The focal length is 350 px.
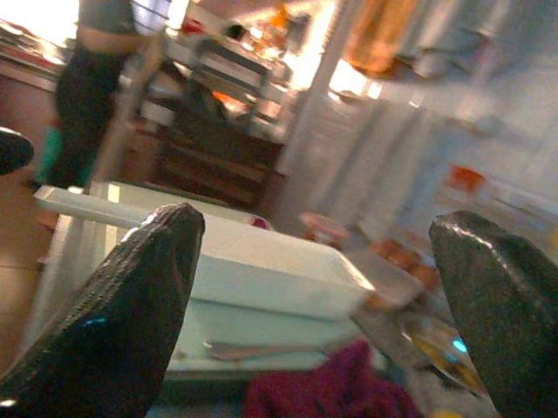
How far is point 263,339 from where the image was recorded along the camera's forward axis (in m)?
0.288

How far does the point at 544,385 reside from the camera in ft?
0.207

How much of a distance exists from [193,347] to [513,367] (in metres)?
0.224

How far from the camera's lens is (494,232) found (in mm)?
81

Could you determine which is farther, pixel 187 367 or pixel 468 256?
pixel 187 367

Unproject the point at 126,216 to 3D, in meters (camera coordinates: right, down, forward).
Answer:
(-0.130, 0.011, 0.301)

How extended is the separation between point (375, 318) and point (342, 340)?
0.099 meters

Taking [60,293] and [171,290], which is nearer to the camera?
[171,290]

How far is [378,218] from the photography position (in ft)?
2.847

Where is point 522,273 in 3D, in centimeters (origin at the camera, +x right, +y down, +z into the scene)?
(4.8, 1.4, 6.8)

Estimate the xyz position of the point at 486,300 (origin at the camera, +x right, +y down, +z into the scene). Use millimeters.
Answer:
(44, 20, 73)

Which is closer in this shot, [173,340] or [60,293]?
[173,340]

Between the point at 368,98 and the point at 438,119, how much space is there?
0.959ft

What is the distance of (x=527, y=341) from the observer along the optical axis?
62 millimetres

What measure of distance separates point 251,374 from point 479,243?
213 mm

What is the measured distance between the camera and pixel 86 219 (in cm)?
29.7

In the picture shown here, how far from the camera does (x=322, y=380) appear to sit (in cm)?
26.3

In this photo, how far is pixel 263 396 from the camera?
0.787 ft

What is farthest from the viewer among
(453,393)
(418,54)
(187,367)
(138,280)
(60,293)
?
(418,54)

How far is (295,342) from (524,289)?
25.8cm

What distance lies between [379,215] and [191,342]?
69.3 centimetres

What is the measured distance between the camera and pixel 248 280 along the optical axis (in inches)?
12.13

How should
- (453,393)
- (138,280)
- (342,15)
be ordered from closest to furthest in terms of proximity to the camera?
1. (138,280)
2. (453,393)
3. (342,15)
